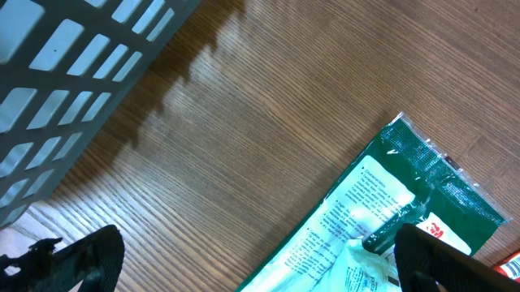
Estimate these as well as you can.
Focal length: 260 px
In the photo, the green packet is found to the right of the gripper.
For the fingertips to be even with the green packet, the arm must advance 11.4 cm.
